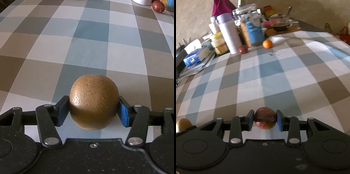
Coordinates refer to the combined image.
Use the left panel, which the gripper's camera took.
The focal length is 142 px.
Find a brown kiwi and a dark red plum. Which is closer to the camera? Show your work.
Brown kiwi: pixel (94, 101), depth ≈ 11.7 cm
Dark red plum: pixel (158, 6), depth ≈ 34.8 cm
Compare the depths: 11.7 < 34.8
Closer to the camera: brown kiwi
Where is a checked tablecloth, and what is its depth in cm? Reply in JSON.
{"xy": [74, 37], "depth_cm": 25.1}
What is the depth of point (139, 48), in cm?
24.9
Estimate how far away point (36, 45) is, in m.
0.229
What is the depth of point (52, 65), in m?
0.204
